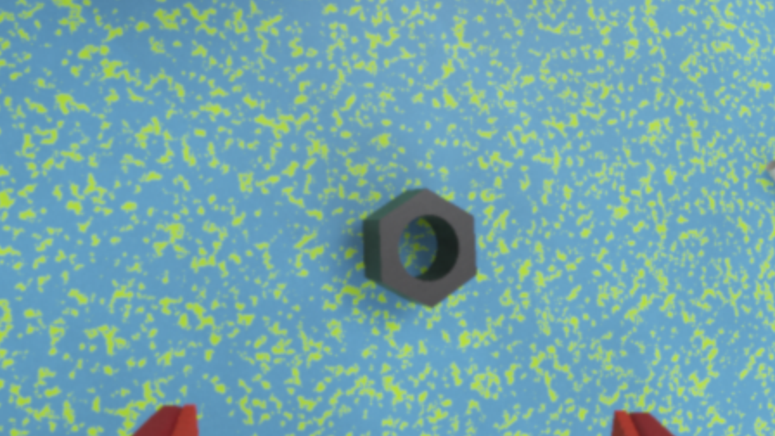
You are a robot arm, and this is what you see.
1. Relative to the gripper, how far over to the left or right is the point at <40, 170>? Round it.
3 inches to the left
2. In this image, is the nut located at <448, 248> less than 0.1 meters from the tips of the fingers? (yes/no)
yes
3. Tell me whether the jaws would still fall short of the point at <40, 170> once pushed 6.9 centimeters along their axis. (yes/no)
no
